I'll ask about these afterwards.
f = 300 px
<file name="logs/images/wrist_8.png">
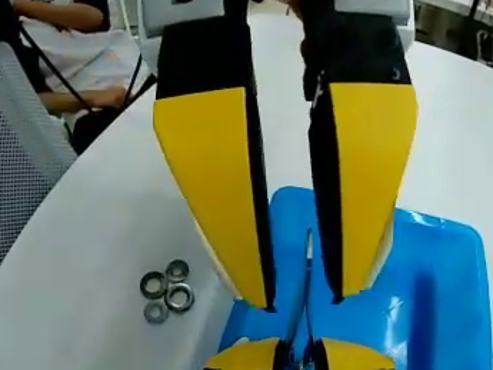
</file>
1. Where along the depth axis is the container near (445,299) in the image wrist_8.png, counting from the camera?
14.1 centimeters
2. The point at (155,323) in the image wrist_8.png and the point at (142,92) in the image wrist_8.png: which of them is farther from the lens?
The point at (142,92) in the image wrist_8.png
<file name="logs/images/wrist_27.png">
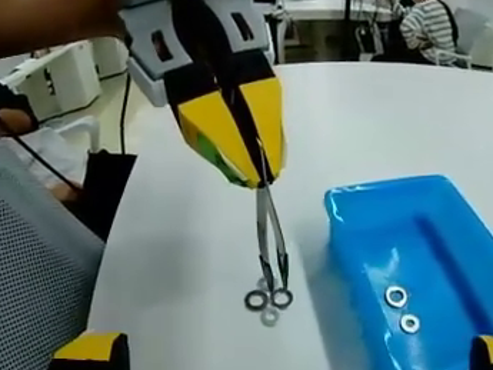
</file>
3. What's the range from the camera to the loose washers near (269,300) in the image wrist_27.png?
22.5 centimeters
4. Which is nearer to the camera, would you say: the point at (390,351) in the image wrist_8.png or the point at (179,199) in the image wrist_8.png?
The point at (390,351) in the image wrist_8.png
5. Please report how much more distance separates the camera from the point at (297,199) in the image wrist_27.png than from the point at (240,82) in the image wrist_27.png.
17.3 centimeters
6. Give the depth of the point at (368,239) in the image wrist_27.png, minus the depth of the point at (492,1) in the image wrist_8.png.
-91.8 centimeters
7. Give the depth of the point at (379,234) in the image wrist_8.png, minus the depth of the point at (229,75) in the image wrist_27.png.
-8.4 centimeters
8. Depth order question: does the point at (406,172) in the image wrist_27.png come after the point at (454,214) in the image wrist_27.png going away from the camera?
Yes
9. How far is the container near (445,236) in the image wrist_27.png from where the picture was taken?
23.2 centimeters
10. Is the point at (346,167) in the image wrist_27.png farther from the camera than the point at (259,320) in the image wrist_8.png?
Yes
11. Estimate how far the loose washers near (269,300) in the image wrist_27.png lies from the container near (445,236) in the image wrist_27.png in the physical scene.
17.1 centimeters
